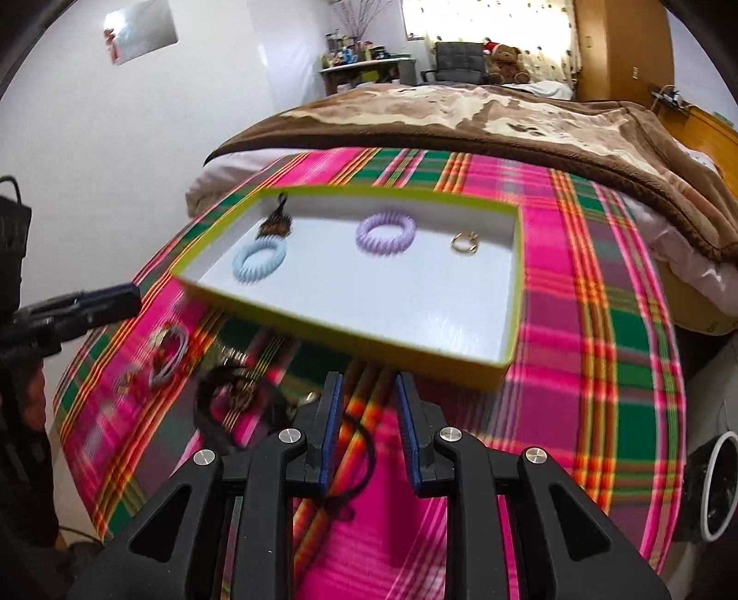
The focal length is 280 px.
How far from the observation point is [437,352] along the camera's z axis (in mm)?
126

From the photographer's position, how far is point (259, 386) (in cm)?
15.1

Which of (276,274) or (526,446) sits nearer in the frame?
(526,446)

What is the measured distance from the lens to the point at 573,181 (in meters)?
0.270

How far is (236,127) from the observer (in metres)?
1.367

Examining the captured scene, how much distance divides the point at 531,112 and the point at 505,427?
124.1cm

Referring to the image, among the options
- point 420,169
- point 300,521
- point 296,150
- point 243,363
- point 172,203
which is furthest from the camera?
point 172,203

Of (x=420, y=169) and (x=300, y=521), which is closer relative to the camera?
(x=300, y=521)

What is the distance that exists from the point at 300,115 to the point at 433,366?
3.157ft

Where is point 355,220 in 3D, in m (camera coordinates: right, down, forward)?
(-0.011, -0.085, 0.264)

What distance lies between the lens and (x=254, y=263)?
0.817 feet

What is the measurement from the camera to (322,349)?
0.584 ft

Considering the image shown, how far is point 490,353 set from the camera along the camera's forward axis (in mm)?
155

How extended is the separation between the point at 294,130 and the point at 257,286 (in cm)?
60.0

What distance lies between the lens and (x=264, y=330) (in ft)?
0.646

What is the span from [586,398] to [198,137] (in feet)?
5.928

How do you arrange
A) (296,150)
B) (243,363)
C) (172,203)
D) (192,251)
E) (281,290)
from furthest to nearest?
(172,203)
(296,150)
(192,251)
(281,290)
(243,363)

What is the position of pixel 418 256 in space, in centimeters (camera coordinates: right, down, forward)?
(4.0, -4.1, 21.7)

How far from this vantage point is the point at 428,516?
0.346ft

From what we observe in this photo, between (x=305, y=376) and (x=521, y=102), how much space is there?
1542 millimetres

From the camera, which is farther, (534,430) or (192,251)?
(192,251)

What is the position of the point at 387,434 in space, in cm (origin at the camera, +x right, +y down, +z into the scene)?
(1.1, 6.4, 13.7)

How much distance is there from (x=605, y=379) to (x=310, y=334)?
0.189 meters
